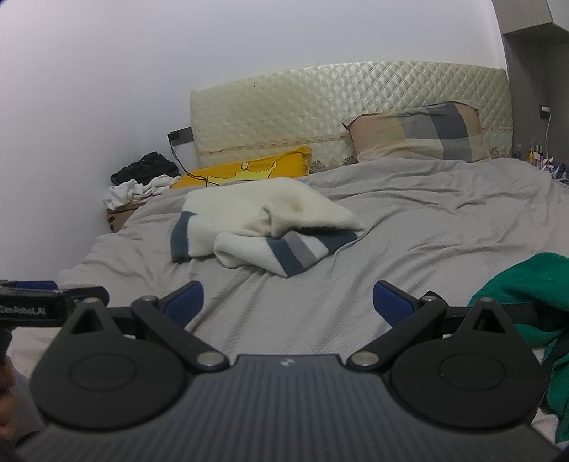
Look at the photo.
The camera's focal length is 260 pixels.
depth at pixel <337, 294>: 40.4cm
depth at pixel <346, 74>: 112.7cm
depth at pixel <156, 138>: 144.7cm
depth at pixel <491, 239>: 45.7cm
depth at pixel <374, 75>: 109.8cm
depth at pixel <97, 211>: 114.2cm
